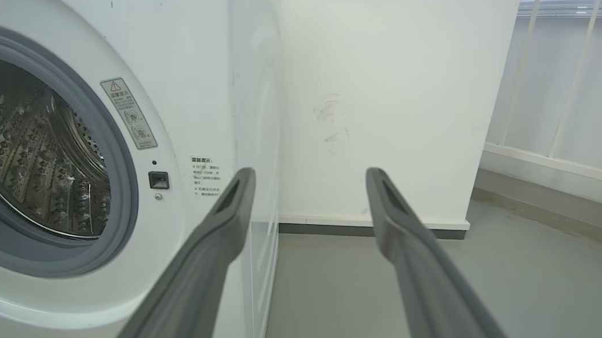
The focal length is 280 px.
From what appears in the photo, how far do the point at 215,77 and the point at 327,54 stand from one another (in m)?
0.66

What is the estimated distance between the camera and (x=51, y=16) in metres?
0.28

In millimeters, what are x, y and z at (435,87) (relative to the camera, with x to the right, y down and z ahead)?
(433, -264, 886)

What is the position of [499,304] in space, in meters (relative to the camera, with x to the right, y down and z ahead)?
(0.570, 0.389, 0.793)

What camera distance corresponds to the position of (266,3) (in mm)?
451

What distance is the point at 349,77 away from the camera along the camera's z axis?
0.88 metres

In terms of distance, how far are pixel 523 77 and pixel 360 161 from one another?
3.373 feet

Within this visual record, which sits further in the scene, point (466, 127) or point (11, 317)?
point (466, 127)

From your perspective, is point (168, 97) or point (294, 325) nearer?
point (168, 97)

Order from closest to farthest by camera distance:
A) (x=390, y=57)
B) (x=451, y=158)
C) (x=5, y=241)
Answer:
(x=5, y=241)
(x=390, y=57)
(x=451, y=158)

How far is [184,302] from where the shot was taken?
66 millimetres

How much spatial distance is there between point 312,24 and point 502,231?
108.4 cm

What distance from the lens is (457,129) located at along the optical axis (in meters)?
0.93

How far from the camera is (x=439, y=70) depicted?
0.87 meters

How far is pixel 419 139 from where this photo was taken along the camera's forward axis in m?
0.95

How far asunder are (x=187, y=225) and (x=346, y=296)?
1.994ft

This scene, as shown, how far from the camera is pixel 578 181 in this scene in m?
1.30

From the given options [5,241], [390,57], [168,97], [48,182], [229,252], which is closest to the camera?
[229,252]

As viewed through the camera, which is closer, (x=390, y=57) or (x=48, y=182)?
(x=48, y=182)

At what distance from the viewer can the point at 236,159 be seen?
0.32m

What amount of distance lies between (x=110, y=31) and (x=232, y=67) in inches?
4.80

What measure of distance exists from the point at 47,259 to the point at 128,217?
0.17 m

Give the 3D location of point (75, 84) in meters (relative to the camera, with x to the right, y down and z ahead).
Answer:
(-0.251, -0.094, 0.310)
